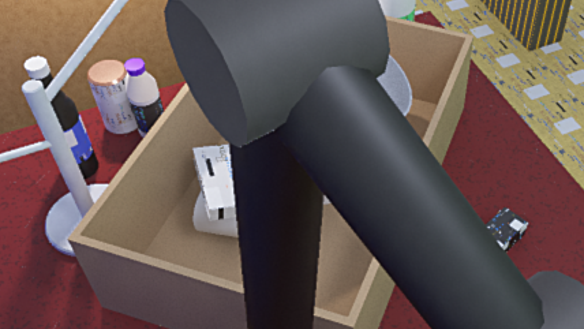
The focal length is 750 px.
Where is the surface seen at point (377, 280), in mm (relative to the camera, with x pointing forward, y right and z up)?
(974, 112, -153)

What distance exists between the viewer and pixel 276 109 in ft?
1.208

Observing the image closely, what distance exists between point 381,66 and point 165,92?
1107mm

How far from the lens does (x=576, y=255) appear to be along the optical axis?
1.141m

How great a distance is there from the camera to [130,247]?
1161 millimetres

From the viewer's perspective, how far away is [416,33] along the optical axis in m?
1.292

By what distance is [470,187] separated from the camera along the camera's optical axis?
1252 millimetres

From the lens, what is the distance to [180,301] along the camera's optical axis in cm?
103.1

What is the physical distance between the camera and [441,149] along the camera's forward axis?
1239mm

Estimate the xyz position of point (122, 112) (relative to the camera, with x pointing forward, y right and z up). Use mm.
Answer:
(1353, -291, 89)

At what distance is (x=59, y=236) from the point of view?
122.8 cm

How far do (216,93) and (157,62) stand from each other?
1.314m

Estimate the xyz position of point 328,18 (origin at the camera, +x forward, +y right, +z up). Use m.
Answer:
(0.366, 0.018, 0.071)

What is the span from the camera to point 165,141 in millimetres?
1181
